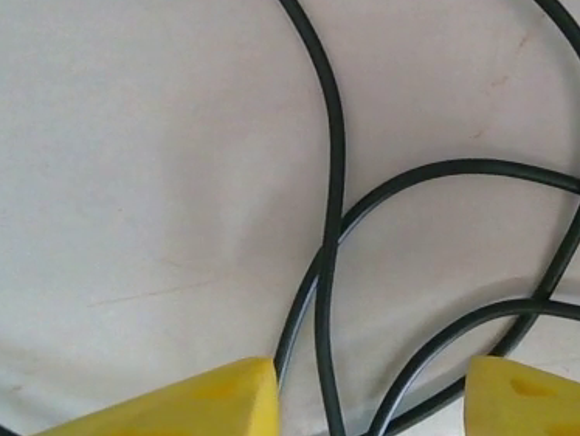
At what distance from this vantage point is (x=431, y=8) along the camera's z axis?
12.0 cm

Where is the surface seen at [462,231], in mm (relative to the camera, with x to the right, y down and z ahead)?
(37, 3, 128)

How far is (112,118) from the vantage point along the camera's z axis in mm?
134

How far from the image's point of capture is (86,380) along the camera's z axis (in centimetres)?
14.6

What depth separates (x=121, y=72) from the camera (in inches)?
5.19

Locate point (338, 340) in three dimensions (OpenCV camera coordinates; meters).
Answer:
(0.011, 0.027, 0.136)

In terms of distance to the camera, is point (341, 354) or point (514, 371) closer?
point (514, 371)

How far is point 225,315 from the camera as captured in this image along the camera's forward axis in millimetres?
139

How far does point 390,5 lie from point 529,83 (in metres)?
0.033

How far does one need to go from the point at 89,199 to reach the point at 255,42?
50 millimetres

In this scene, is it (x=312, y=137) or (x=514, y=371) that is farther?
(x=312, y=137)

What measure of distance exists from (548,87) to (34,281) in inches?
4.68

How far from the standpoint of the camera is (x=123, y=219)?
5.42 inches

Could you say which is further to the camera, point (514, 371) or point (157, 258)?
point (157, 258)

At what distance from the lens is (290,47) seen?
0.126 m

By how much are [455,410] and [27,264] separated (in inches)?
3.93

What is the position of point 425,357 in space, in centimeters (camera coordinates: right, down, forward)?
(2.9, 3.0, 13.2)

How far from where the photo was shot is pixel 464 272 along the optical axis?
0.129 m

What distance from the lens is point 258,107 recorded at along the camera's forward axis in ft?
0.423

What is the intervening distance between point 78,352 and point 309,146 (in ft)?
0.229
